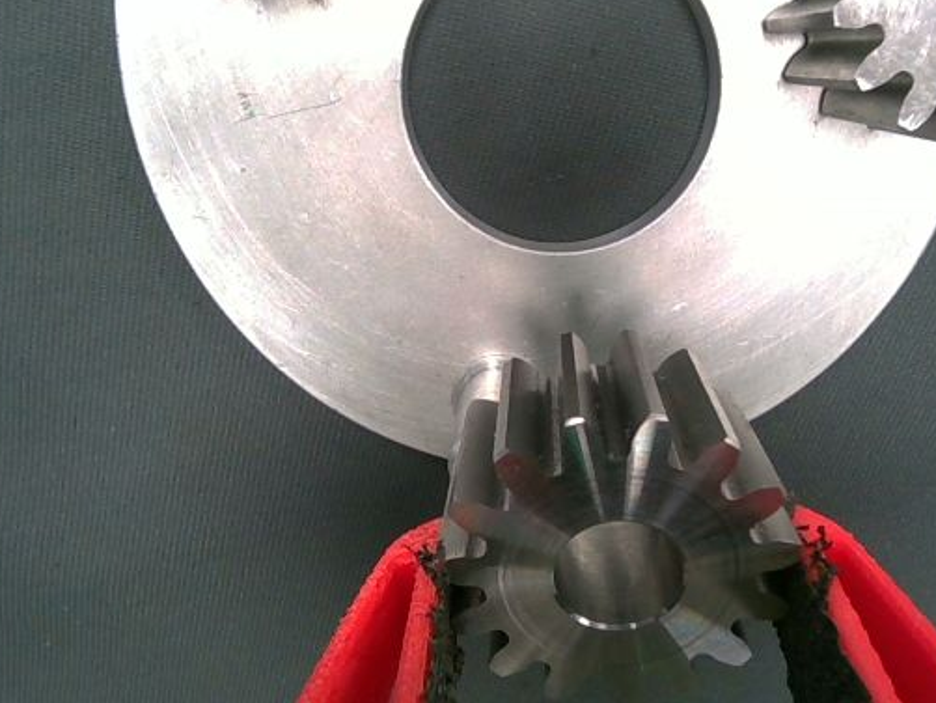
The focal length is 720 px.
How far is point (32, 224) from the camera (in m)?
0.123
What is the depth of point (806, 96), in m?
0.114
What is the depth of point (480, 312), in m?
0.126
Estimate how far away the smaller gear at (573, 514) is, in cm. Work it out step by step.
Real size ≈ 3.8 cm
Opposite edges: (444, 534), (780, 484)
Apparent size = √((780 − 444)² + (534 − 484)²) = 340 px
Depth = focal length × real size ÷ apparent size = 720 × 3.8 ÷ 340 = 8.0 cm
